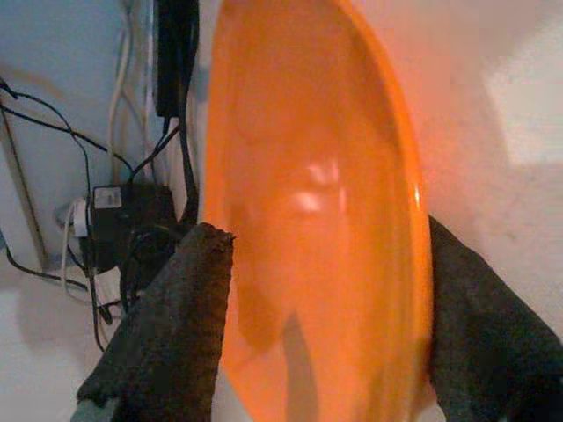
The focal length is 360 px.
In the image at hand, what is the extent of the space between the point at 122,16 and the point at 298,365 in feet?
1.25

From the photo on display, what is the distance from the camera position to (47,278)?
0.56 metres

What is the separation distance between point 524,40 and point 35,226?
645mm

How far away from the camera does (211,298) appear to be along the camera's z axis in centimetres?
7.9

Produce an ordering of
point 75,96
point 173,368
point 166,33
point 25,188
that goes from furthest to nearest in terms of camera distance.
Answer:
point 25,188 > point 75,96 > point 166,33 > point 173,368

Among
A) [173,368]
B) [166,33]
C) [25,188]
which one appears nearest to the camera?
[173,368]

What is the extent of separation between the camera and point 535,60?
7.1cm

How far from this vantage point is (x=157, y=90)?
0.38m

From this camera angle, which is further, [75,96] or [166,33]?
[75,96]

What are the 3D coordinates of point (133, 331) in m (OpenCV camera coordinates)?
(-0.028, 0.022, 0.066)

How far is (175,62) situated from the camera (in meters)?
0.36

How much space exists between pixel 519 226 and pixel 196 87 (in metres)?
0.32

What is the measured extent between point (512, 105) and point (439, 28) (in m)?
0.03

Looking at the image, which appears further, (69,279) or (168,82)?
(69,279)

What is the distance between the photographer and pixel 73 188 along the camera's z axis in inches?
20.41

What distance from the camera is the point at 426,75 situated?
0.307 feet

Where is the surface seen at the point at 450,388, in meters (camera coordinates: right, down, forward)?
(0.032, 0.034, 0.068)

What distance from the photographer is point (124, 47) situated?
0.39 meters

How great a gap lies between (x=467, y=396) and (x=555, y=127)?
0.180ft

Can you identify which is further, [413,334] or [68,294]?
[68,294]

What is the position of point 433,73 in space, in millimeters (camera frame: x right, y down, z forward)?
(39, -37, 92)

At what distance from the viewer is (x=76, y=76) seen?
39.6 centimetres

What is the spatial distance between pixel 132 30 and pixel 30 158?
227 millimetres
